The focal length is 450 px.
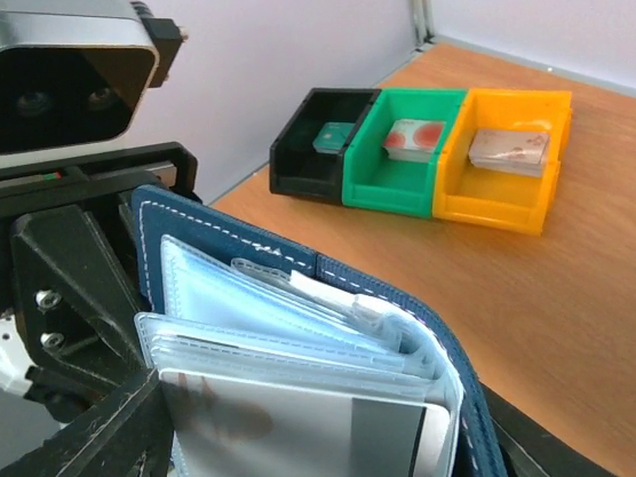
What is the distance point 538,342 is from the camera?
17.43 inches

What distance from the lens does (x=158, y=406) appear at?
0.284 feet

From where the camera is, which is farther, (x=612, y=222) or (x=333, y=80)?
(x=333, y=80)

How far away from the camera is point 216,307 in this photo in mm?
100

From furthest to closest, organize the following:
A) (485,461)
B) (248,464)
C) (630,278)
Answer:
(630,278) → (248,464) → (485,461)

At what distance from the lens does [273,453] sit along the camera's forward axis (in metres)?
0.089

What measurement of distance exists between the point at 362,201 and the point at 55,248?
18.87 inches

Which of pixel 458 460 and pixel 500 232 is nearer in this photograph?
pixel 458 460

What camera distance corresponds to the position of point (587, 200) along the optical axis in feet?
1.726

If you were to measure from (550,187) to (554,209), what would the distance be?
0.073 m

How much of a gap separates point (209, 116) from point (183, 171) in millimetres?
584

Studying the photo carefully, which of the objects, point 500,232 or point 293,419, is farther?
point 500,232

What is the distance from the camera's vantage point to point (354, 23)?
0.794 meters

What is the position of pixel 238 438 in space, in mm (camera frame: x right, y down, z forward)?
(-16, 40, 89)

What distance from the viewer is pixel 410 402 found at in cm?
7.3

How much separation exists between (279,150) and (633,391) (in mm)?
486

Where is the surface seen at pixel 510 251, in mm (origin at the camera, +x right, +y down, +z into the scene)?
(217, 14, 514)

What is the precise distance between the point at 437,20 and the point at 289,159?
43.6cm

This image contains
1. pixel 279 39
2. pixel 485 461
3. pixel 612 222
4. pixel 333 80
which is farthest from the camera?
pixel 333 80

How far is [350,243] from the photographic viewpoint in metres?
0.590

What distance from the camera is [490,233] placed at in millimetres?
536

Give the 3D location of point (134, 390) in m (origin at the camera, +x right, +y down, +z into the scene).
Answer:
(-0.033, 0.027, 0.079)

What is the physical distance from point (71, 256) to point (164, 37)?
0.229ft
